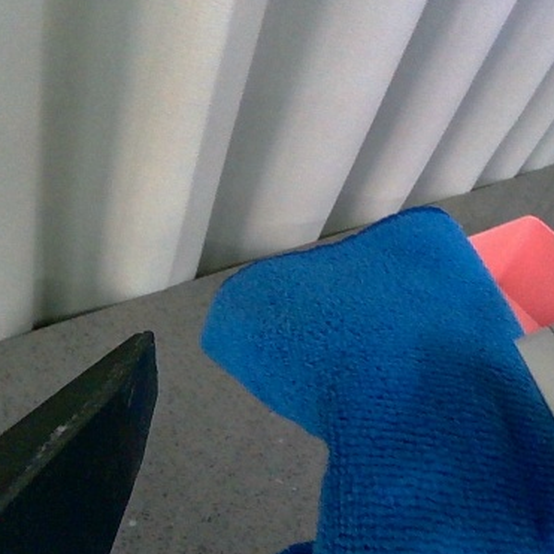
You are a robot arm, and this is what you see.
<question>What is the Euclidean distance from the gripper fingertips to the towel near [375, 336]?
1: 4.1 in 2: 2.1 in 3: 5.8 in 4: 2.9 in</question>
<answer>2: 2.1 in</answer>
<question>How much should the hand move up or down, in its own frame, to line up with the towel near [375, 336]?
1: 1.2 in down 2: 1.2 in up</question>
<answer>1: 1.2 in down</answer>
